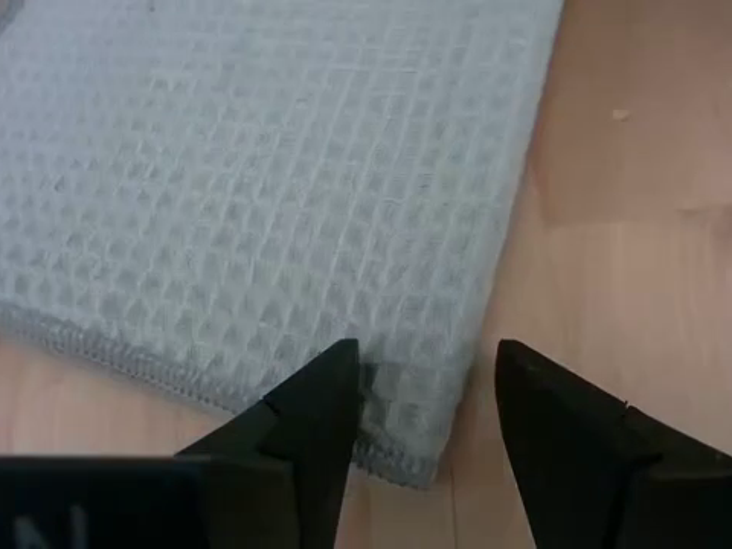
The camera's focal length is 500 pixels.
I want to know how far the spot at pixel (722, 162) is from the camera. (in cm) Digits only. 11.0
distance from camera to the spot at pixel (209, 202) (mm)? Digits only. 132
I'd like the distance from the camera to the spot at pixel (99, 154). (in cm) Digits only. 14.6
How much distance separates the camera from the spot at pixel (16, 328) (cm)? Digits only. 13.0
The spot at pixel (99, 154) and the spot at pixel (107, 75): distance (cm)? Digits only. 3.0
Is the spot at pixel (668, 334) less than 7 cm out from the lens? No
